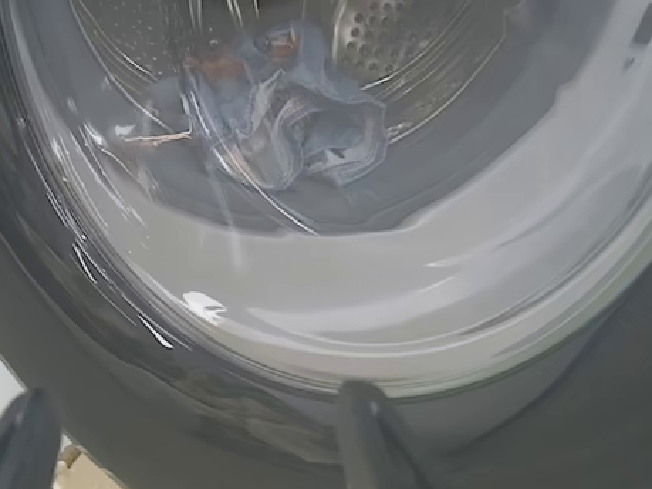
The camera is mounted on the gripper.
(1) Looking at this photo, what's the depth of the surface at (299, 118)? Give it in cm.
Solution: Looks like 47.1 cm.
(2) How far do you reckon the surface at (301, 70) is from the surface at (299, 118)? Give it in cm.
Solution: My estimate is 3.1 cm.
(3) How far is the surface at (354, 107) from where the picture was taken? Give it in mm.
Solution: It's about 475 mm away.
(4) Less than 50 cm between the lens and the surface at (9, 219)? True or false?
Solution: True.
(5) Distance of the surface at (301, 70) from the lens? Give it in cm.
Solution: 46.8 cm.
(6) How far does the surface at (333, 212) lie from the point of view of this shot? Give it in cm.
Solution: The camera is 45.9 cm from the surface at (333, 212).
